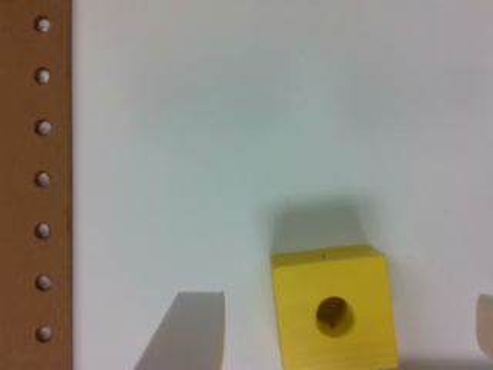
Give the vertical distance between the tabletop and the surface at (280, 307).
1.1 in

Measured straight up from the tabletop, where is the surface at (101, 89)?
0.0 in

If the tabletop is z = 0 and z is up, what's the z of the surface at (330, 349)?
1.2 in

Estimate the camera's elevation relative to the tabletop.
9.3 in

